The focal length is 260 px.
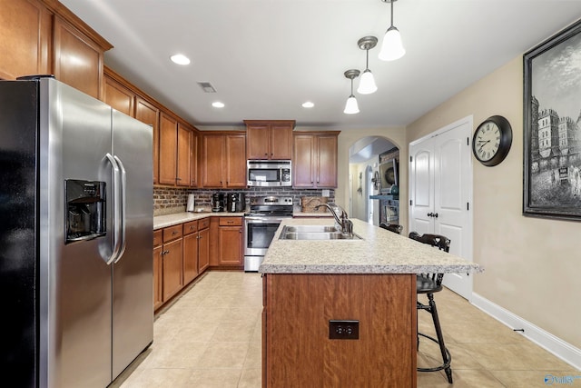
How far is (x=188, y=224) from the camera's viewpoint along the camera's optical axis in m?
3.20

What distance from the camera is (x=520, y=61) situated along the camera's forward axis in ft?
7.42

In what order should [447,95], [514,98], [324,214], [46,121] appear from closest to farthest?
[46,121] < [514,98] < [447,95] < [324,214]

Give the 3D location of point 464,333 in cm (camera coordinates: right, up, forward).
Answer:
(149, -120, 223)

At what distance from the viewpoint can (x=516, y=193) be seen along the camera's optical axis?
7.64 feet

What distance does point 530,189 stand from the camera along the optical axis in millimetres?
2158

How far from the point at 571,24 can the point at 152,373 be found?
3767 mm

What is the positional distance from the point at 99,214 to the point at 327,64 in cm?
215

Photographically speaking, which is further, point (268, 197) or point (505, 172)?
point (268, 197)

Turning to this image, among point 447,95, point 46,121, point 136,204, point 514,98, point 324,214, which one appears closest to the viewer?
point 46,121

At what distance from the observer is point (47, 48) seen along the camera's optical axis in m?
1.54

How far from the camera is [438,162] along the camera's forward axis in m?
3.50

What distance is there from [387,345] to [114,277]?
5.08ft

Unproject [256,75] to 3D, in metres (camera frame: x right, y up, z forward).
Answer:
(-0.35, 1.21, 2.66)

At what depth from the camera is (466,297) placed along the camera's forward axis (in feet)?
9.74

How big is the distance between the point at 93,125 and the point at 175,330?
1788mm

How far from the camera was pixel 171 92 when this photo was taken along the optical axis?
122 inches

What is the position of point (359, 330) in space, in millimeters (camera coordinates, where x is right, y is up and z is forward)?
(284, -556, 1061)

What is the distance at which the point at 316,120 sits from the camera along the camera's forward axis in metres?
4.25

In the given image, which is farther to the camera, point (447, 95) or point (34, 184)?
point (447, 95)

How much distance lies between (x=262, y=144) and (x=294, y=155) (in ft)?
1.84

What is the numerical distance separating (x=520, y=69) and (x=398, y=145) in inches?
95.5

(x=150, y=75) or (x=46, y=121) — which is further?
(x=150, y=75)
